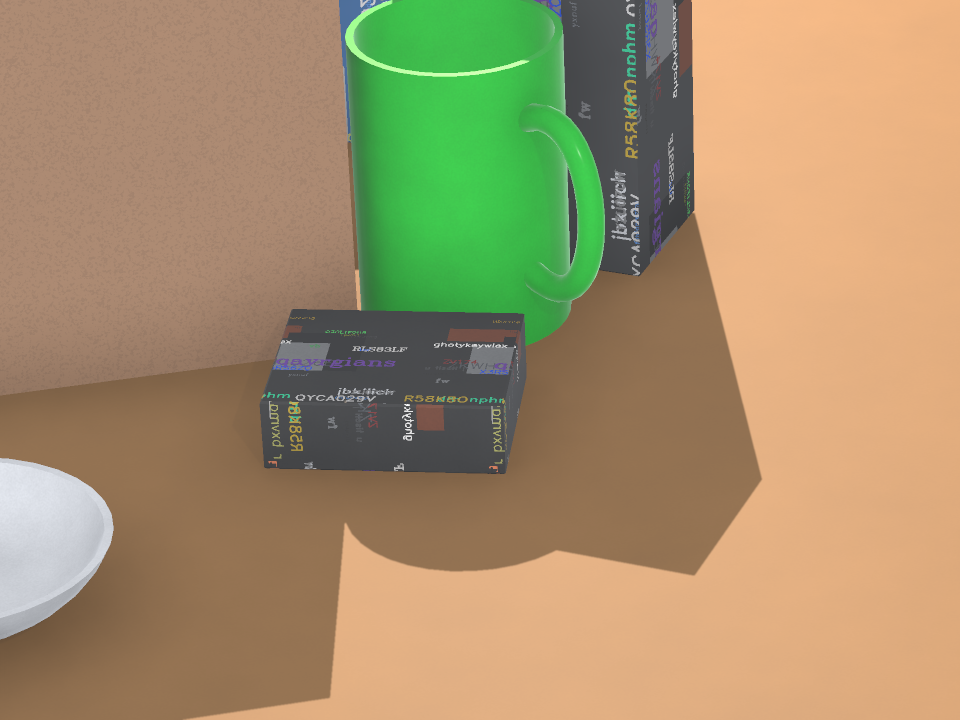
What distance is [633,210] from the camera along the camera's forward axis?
4.813 feet

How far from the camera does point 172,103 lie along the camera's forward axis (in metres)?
1.377

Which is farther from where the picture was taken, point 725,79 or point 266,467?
point 725,79

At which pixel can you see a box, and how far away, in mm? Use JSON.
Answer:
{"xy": [395, 391], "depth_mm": 1350}

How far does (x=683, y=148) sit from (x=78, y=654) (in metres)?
0.370

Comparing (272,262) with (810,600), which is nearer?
(810,600)

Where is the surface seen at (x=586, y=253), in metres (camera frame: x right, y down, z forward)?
(0.038, -0.038, 1.389)

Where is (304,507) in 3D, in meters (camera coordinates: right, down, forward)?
(-0.061, 0.051, 1.335)

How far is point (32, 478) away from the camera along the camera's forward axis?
1.316 m

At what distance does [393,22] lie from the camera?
143.9 cm

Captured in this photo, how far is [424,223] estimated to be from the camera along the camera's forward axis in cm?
140.5

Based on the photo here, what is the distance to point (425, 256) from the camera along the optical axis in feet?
4.630

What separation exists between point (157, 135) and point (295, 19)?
0.065 metres

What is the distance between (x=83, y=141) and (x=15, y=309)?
0.230 ft

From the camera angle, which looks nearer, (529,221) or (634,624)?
(634,624)

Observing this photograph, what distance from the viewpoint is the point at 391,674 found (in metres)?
1.239

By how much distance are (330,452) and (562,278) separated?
0.116 m

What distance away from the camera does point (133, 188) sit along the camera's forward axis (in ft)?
4.556
